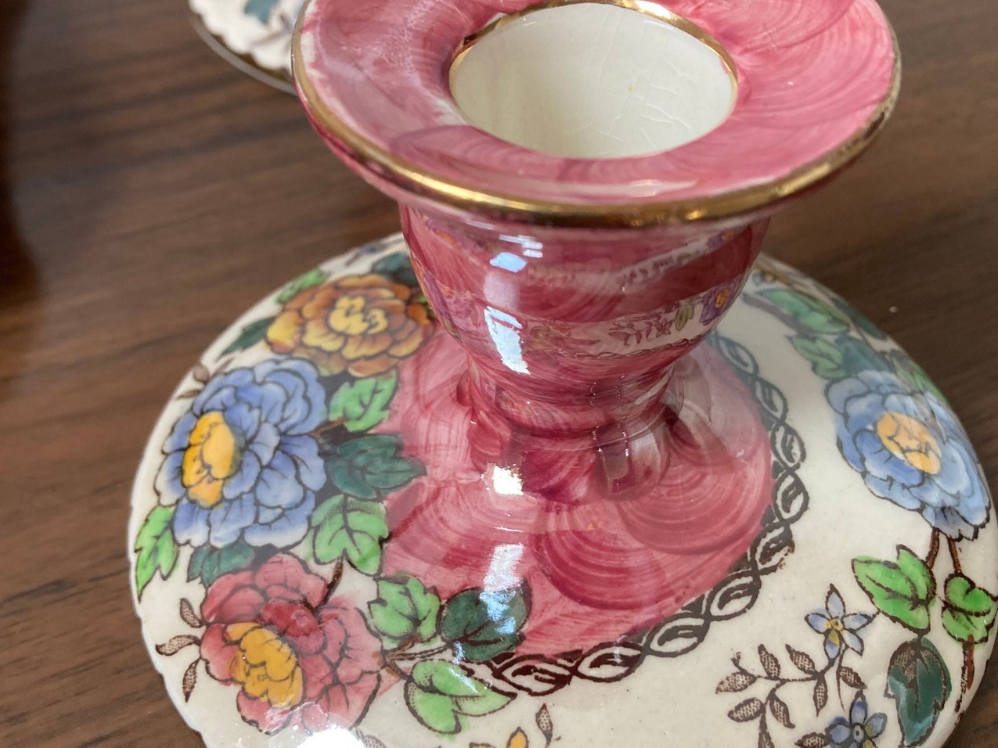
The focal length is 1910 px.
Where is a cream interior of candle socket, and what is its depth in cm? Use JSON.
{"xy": [592, 81], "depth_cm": 16.4}
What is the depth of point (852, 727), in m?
0.158
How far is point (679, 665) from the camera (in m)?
0.160
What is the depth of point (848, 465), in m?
0.175
